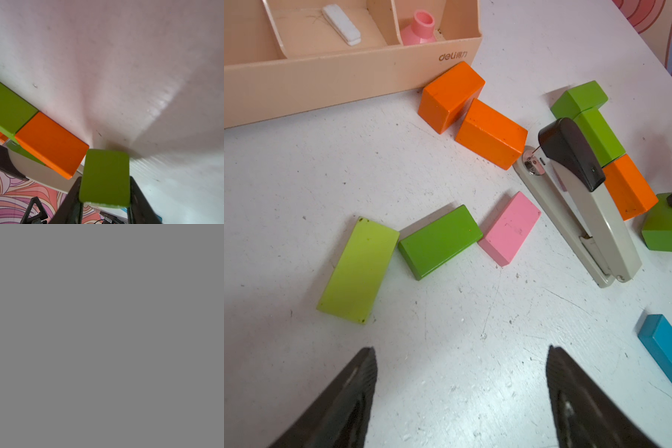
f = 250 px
The organiser at <294, 74>, left of the hand or right of it? Reply in plain English.
Should be left.
Robot, how far forward along the tool axis is the organiser at <294, 74> from your fingertips? Reply in plain English.
The organiser at <294, 74> is 12.1 cm ahead.
